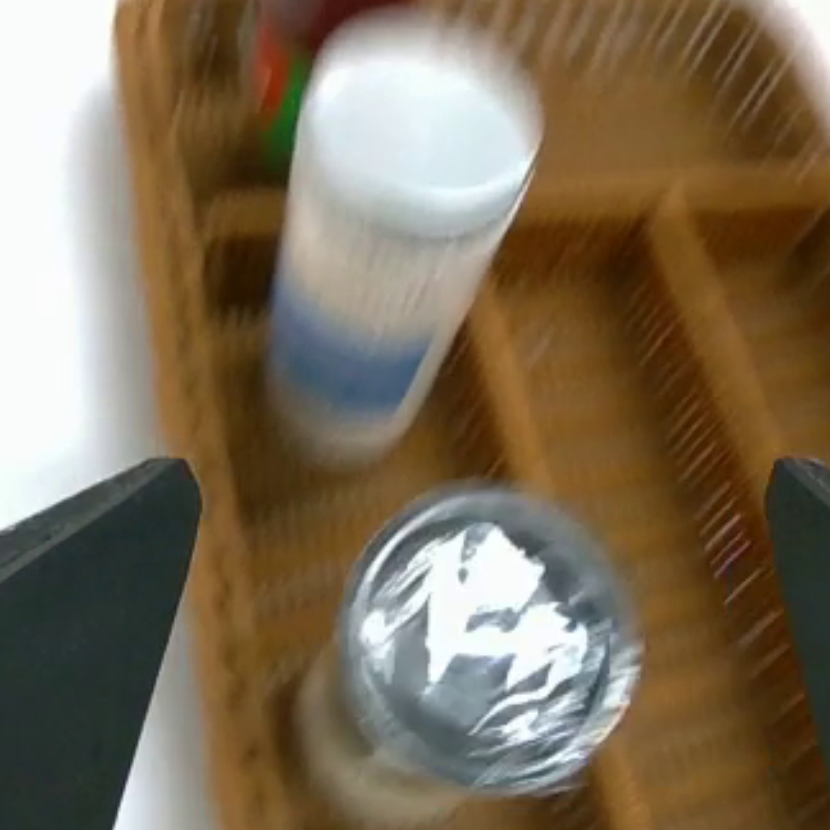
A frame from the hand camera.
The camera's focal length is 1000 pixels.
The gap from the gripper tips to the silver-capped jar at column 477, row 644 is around 65 mm.
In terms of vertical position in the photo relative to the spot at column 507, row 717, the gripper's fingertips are further up.
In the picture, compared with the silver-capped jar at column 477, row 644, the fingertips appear higher.
